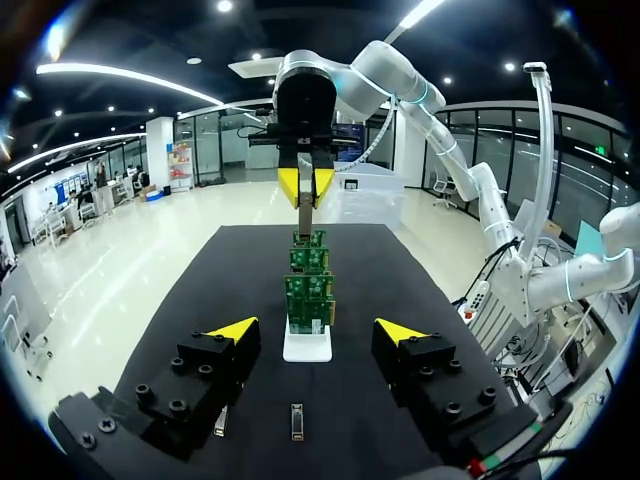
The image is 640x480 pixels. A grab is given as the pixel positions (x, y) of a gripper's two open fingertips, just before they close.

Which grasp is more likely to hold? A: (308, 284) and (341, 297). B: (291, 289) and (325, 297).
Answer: A

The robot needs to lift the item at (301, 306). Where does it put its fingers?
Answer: [[278, 293], [340, 293]]

